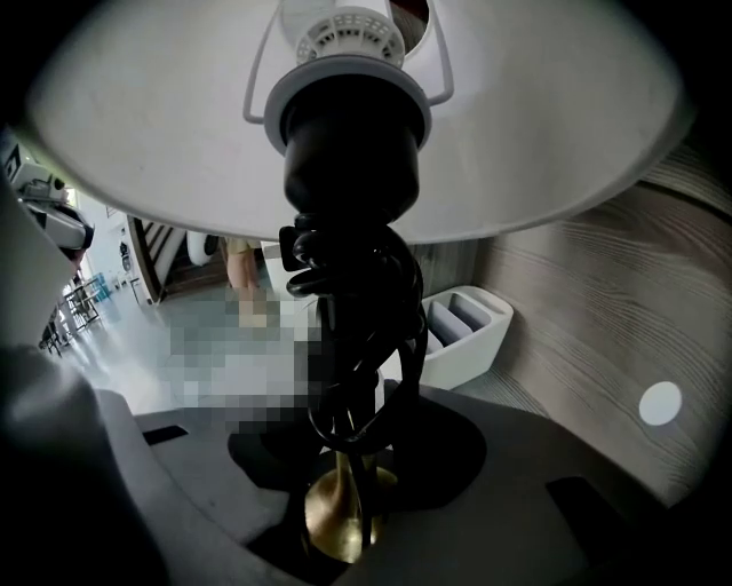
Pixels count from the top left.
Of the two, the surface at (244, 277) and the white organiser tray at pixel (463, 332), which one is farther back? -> surface at (244, 277)
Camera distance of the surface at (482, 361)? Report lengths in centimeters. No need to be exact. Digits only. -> 20
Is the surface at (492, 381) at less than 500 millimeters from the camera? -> Yes.
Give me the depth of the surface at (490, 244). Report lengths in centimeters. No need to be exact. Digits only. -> 22
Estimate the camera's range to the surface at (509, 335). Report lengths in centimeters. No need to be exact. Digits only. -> 21
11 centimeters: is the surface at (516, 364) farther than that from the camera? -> Yes.
